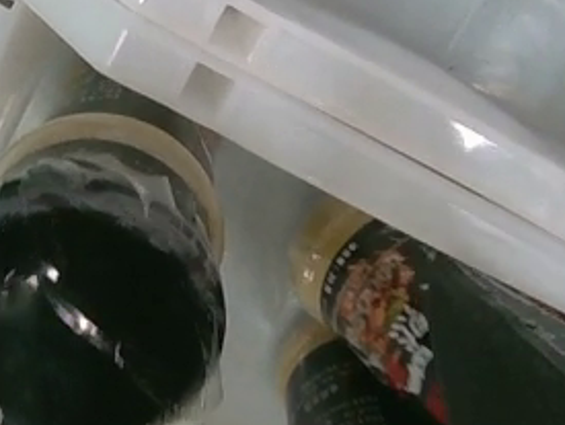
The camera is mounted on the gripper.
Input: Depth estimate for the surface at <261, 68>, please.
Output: Depth: 12.4 centimetres.
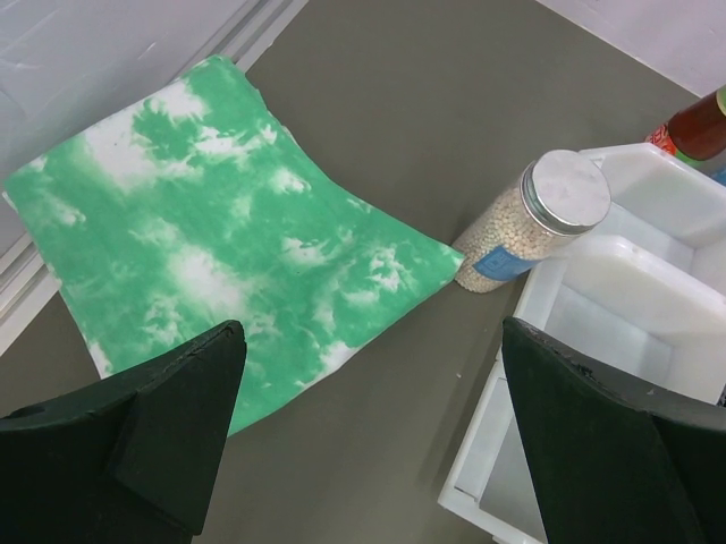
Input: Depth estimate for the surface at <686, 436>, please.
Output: Depth: 6.1 centimetres.
